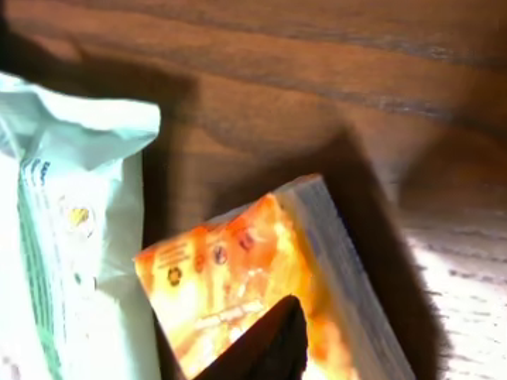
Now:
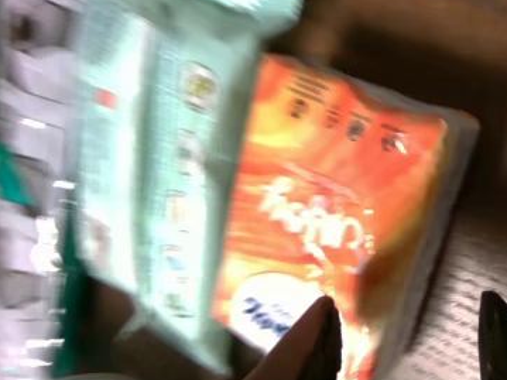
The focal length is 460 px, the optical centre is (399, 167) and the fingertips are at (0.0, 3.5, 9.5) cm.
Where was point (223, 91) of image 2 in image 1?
[100, 215]
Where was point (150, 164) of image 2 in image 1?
[45, 290]
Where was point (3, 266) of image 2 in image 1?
out of view
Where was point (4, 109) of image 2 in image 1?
out of view
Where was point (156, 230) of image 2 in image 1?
[67, 351]
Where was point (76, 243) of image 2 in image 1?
out of view
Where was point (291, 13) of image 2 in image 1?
[155, 127]
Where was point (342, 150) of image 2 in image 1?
[220, 277]
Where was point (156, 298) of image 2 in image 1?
out of view
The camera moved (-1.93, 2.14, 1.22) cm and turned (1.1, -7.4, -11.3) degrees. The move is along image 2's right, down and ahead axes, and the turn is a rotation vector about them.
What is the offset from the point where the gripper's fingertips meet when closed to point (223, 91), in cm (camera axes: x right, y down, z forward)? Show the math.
In image 1: (100, 215)
Lens distortion: small
Corrected for the turn = (100, 215) rotated by (-1.1, 7.4, 11.3) degrees = (174, 170)
Disparity in y = 170 - 91 = 79 px
Pixels from centre = 170 - 167 = 3 px
Depth = (focal length * move down - pixels from centre * move ahead) / disparity = (460 * 2.14 - 3 * 1.22) / 79 = (984.4 - 3.66) / 79 = 980.74 / 79 = 12.4 cm
Right of the camera = (x - centre x) * depth / focal length = (223 - 399) * 12.4 / 460 = -4.7 cm
Down from the camera = (y - centre y) * depth / focal length = (91 - 167) * 12.4 / 460 = -2.0 cm
Offset = (right, down, depth) - fingertips = (-4.7, -2.0, 12.4) - (0.0, 3.5, 9.5) = (-4.7, -5.5, 2.9) cm
Would the fingertips close on that exact spot? no
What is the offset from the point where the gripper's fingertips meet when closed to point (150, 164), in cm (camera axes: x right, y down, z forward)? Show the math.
In image 1: (45, 290)
Lens distortion: small
Corrected for the turn = (45, 290) rotated by (-1.1, 7.4, 11.3) degrees = (114, 228)
Disparity in y = 228 - 164 = 64 px
Pixels from centre = 228 - 167 = 61 px
Depth = (focal length * move down - pixels from centre * move ahead) / disparity = (460 * 2.14 - 61 * 1.22) / 64 = (984.4 - 74.42) / 64 = 909.98 / 64 = 14.2 cm
Right of the camera = (x - centre x) * depth / focal length = (150 - 399) * 14.2 / 460 = -7.7 cm
Down from the camera = (y - centre y) * depth / focal length = (164 - 167) * 14.2 / 460 = -0.1 cm
Offset = (right, down, depth) - fingertips = (-7.7, -0.1, 14.2) - (0.0, 3.5, 9.5) = (-7.7, -3.6, 4.7) cm
Would the fingertips close on that exact spot? no
